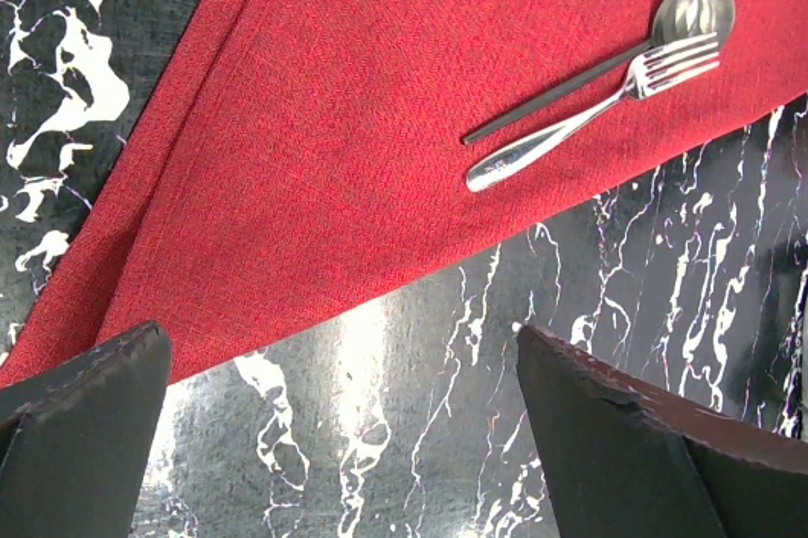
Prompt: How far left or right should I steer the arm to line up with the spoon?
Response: 204 millimetres right

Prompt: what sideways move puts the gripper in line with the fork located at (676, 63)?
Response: 198 millimetres right

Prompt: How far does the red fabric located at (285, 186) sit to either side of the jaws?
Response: 28 millimetres left

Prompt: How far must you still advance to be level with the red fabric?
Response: 109 millimetres

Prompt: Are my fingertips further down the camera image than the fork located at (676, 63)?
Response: yes

